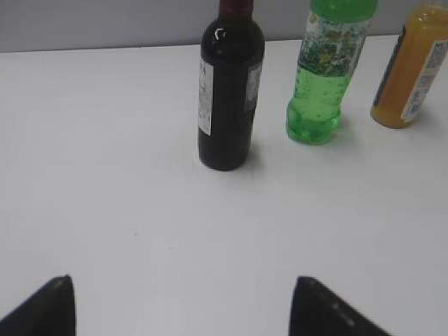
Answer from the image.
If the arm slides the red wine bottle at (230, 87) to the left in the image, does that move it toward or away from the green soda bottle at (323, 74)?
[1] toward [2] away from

[2]

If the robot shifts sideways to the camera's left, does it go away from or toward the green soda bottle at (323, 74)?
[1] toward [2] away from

[2]

